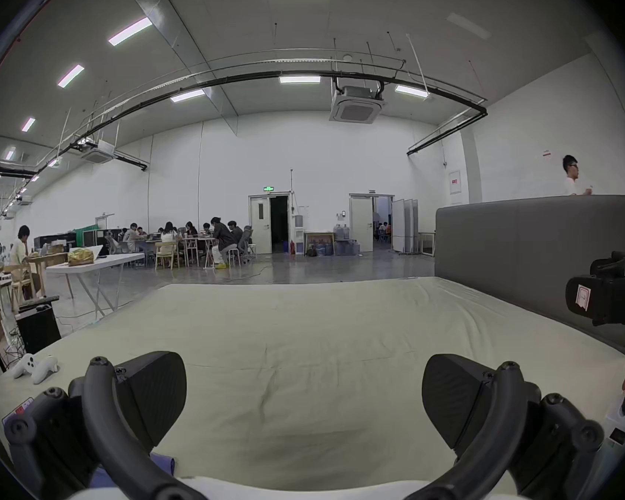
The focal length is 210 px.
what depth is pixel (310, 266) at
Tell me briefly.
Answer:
16.8 ft.
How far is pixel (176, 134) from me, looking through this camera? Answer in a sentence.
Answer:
Pixel (176, 134) sits about 21.4 ft away.
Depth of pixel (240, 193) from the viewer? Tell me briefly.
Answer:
Roughly 23.2 ft.
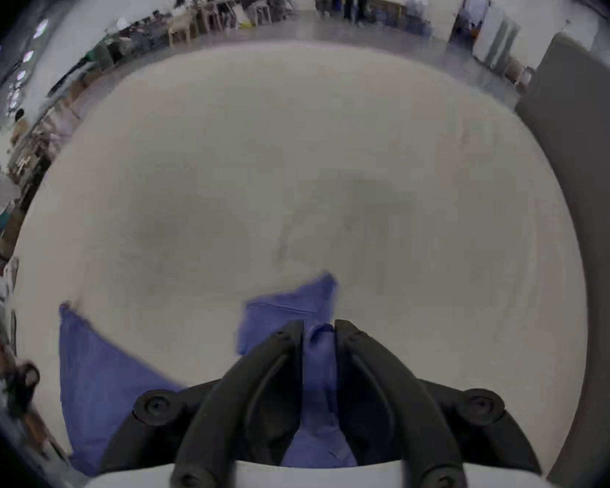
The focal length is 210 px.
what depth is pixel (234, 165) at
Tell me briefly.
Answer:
0.9 ft.
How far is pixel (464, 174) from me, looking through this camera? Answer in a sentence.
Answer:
Pixel (464, 174) sits about 0.9 ft away.
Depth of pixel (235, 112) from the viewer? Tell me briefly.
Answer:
Roughly 1.1 ft.
